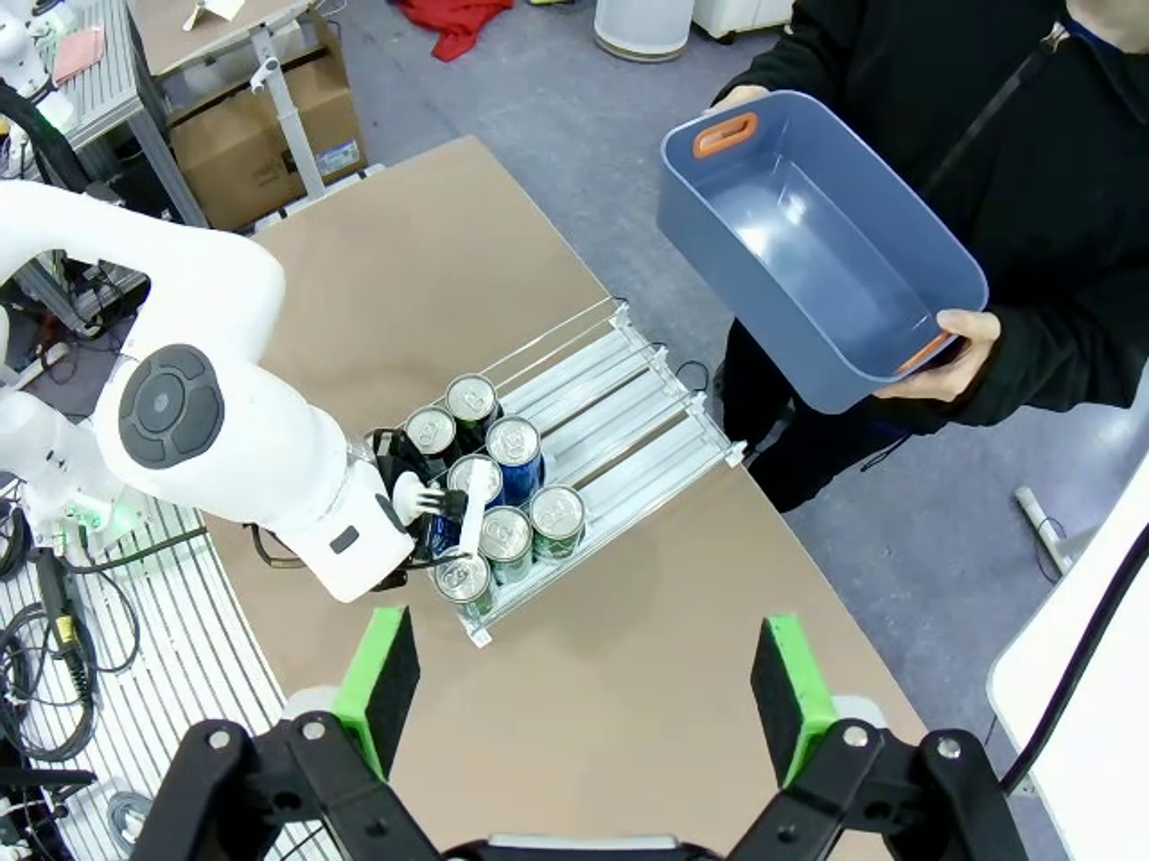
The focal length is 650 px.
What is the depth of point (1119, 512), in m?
0.765
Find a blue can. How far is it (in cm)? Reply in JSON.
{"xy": [512, 438], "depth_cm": 60.5}
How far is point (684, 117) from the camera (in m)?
2.205
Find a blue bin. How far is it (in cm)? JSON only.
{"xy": [832, 260], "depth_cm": 58.5}
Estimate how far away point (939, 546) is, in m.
1.703
